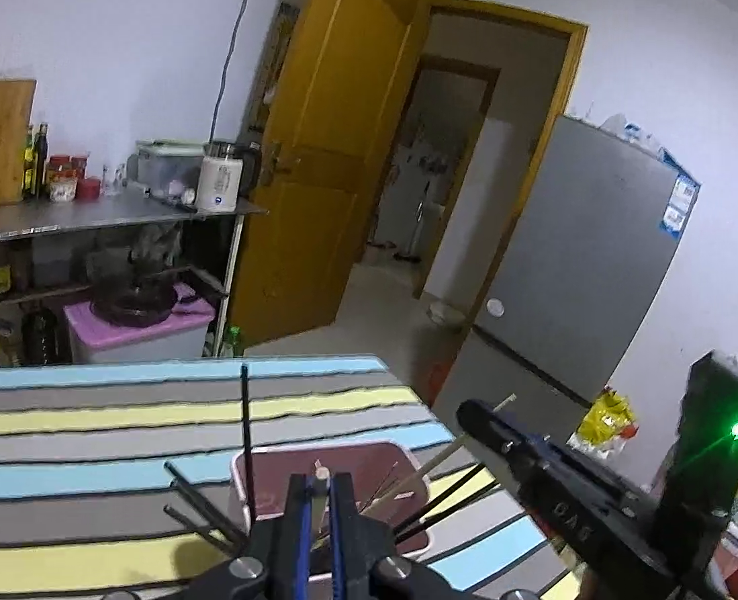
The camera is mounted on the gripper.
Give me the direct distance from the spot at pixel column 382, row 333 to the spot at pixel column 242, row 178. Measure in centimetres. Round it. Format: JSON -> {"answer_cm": 148}
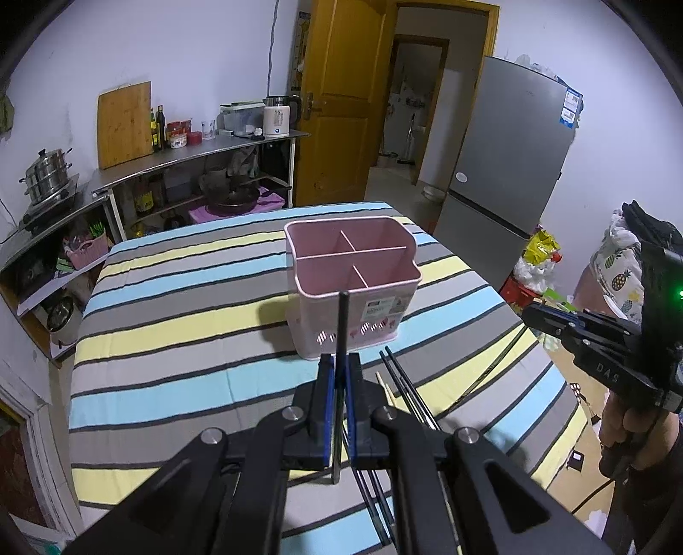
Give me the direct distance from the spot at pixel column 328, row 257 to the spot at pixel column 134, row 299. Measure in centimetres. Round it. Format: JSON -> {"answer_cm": 33}
